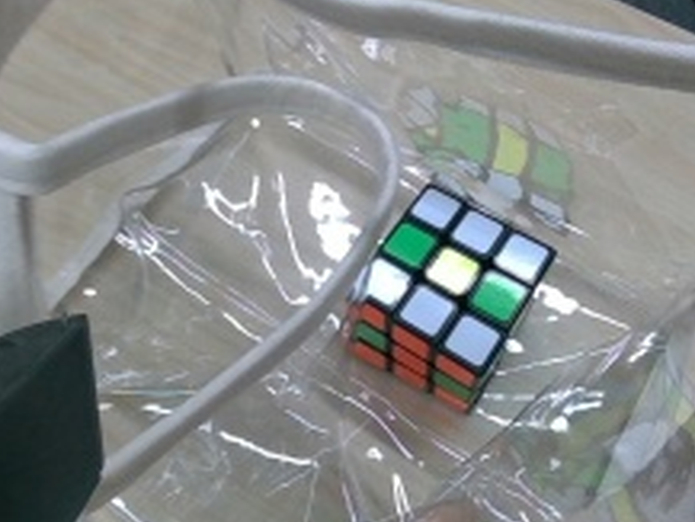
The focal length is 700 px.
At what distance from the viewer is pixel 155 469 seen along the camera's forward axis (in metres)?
0.270

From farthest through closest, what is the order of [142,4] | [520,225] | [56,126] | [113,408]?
[142,4]
[56,126]
[520,225]
[113,408]

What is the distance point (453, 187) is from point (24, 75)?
0.768ft

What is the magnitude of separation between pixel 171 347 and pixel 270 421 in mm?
55

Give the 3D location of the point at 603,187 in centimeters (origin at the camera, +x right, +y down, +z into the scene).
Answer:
(12.3, -3.5, 33.5)

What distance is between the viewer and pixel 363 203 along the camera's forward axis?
0.327 meters

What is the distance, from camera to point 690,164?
341mm

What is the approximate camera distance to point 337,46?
1.222 feet

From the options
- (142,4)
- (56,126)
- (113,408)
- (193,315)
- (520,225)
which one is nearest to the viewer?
(113,408)

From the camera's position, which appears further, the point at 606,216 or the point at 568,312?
the point at 606,216

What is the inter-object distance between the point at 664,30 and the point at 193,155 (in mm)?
262

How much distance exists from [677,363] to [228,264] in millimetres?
195

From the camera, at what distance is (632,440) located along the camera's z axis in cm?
26.8

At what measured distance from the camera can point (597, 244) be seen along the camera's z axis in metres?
0.320

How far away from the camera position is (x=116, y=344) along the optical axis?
297 mm

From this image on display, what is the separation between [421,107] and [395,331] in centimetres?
14.9

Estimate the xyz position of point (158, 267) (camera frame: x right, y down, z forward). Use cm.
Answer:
(-8.5, 0.3, 31.4)

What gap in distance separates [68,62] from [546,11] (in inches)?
10.29

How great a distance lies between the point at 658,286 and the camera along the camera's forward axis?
30.8 centimetres

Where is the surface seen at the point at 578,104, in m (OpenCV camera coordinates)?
(0.118, -0.080, 0.359)

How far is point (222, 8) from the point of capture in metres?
0.393

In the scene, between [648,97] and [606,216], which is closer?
[606,216]

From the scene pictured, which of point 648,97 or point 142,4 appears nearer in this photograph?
point 648,97
